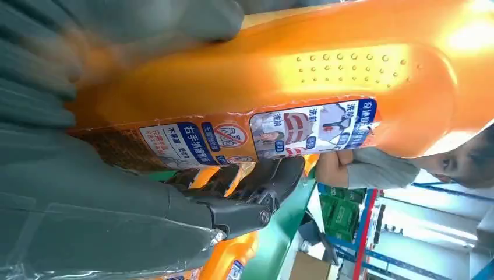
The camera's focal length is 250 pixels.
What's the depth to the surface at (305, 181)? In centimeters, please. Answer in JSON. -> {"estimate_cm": 79.3}
